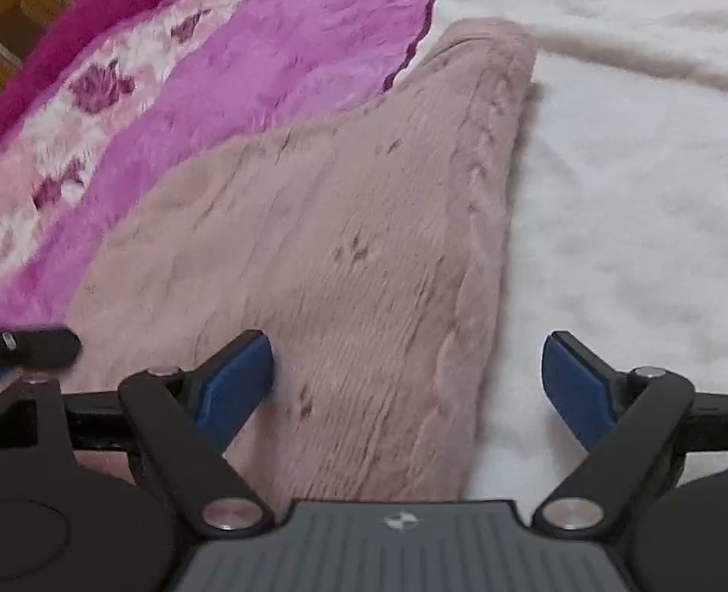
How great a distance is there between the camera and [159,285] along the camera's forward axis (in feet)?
0.779

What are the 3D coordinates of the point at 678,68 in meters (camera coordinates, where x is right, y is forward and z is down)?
(0.154, 0.236, -0.107)

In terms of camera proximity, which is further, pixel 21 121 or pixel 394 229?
pixel 21 121

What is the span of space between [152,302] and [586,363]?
179mm

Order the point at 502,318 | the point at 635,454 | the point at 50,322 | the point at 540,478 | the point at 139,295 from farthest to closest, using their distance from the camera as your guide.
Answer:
the point at 50,322, the point at 139,295, the point at 502,318, the point at 540,478, the point at 635,454

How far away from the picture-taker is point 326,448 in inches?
5.59

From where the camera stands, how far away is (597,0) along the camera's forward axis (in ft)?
1.015

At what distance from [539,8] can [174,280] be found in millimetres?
291

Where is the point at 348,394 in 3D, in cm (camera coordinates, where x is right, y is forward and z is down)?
(-0.4, 15.0, 2.6)

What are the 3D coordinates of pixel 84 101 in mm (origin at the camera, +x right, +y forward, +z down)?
(-448, 797, -289)

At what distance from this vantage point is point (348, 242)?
20.0 cm

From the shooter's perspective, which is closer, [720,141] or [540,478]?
[540,478]

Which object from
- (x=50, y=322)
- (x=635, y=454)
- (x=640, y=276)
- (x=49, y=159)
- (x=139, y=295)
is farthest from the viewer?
(x=49, y=159)

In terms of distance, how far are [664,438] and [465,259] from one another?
113 mm

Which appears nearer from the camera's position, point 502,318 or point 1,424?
point 1,424

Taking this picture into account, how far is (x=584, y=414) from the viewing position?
0.362 feet

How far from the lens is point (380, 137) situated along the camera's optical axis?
0.718ft

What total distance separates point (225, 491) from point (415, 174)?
0.163 m

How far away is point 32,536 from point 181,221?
23.1 cm

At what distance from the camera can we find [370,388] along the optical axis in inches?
5.87

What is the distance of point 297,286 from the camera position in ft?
0.632

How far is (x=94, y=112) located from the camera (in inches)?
31.04
